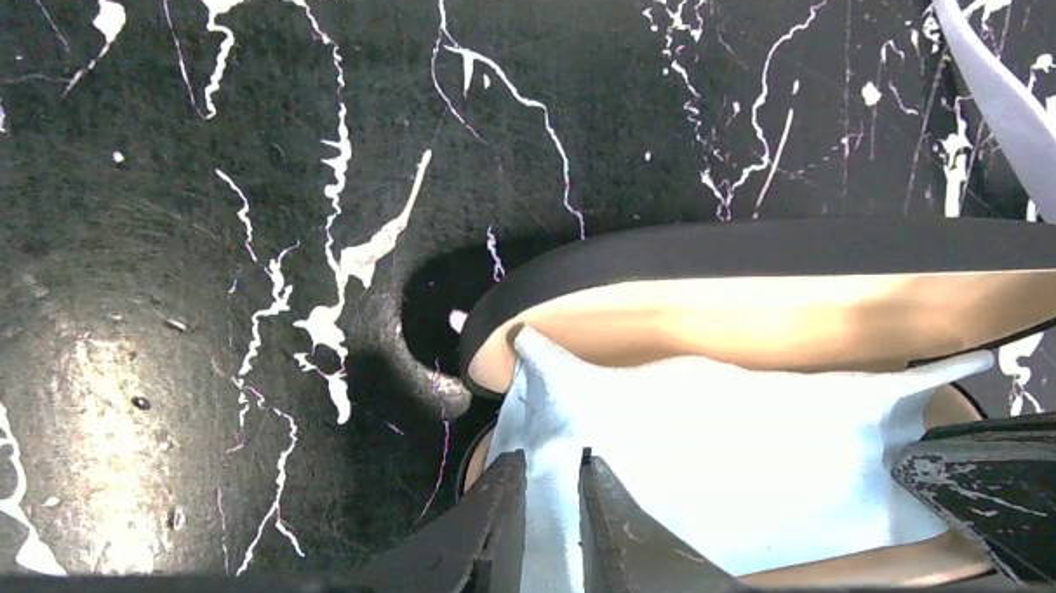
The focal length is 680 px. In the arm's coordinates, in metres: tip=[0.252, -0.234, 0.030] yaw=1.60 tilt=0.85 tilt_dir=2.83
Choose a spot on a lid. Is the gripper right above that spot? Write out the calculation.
Lid: pixel (980, 270)
Going straight down, the gripper lands at: (547, 471)
Error right in the image ≈ 0.063 m
Error up in the image ≈ 0.043 m
Image right, in the arm's axes = (cos(yaw), sin(yaw)) = (cos(1.60), sin(1.60)) = (-0.029, 1.000)
Image up, in the arm's axes = (-sin(yaw), cos(yaw)) = (-1.000, -0.029)
Move = error right * image right + error up * image up = 0.063 * (-0.029, 1.000) + 0.043 * (-1.000, -0.029) = (-0.045, 0.062) m
Goal = tip + move = (0.252, -0.234) + (-0.045, 0.062) = (0.207, -0.172) m
Length of the move = sqrt((-0.045)^2 + 0.062^2) = 0.077 m
Lined up (within 0.02 m)? 0.077 >= 0.02, so no
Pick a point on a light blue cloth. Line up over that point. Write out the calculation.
Light blue cloth: pixel (762, 465)
Going straight down, the gripper lands at: (547, 471)
Error right in the image ≈ 0.060 m
Error up in the image ≈ -0.003 m
Image right, in the arm's axes = (cos(yaw), sin(yaw)) = (cos(1.60), sin(1.60)) = (-0.029, 1.000)
Image up, in the arm's axes = (-sin(yaw), cos(yaw)) = (-1.000, -0.029)
Move = error right * image right + error up * image up = 0.060 * (-0.029, 1.000) + (-0.003) * (-1.000, -0.029) = (0.001, 0.060) m
Goal = tip + move = (0.252, -0.234) + (0.001, 0.060) = (0.253, -0.174) m
Length of the move = sqrt(0.001^2 + 0.060^2) = 0.060 m
Lined up already (within 0.02 m)? 0.060 >= 0.02, so no
